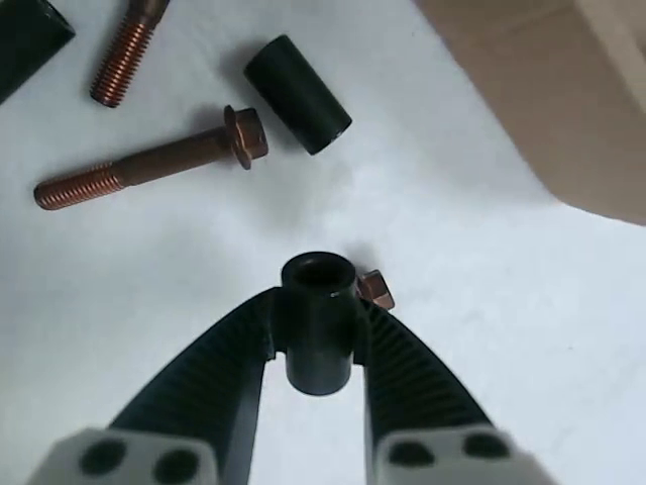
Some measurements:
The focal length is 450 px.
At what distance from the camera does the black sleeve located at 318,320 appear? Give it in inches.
About 4.4 inches
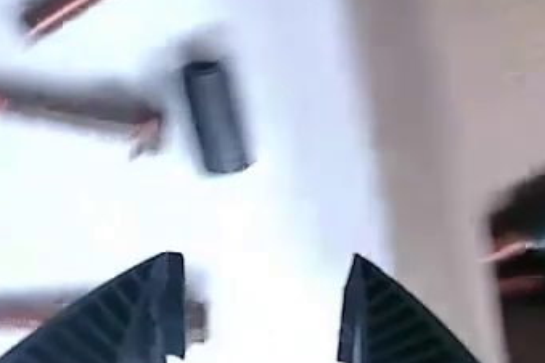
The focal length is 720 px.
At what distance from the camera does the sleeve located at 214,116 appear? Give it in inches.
About 8.5 inches
